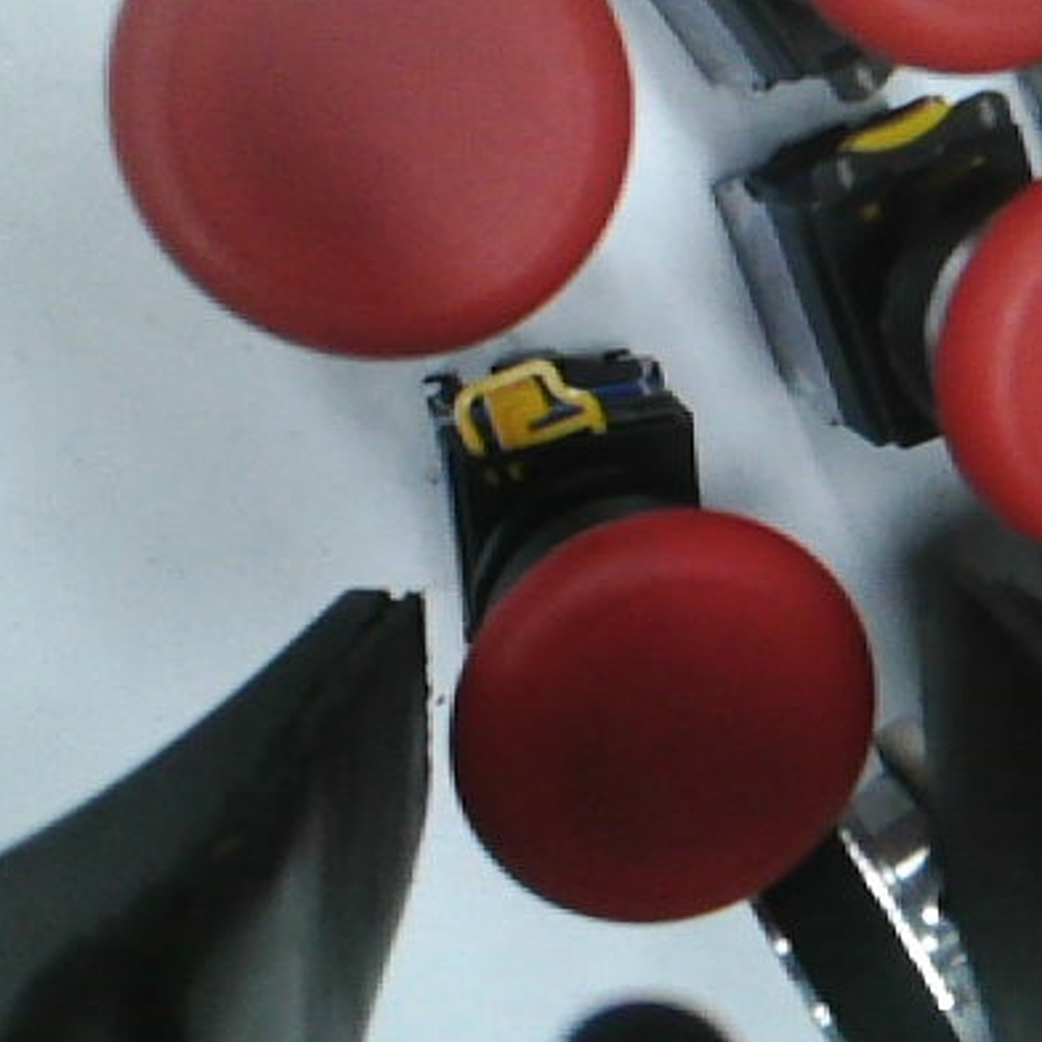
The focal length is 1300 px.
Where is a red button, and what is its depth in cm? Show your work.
Pixel: (373, 83)
Opposite edges: (112, 101), (628, 101)
Apparent size = 628 − 112 = 516 px
Physical size ≈ 3.7 cm
Depth = focal length × physical size ÷ apparent size = 1300 × 3.7 ÷ 516 = 9.3 cm
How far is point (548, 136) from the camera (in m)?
0.10
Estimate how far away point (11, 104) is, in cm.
15.7
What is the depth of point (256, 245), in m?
0.09
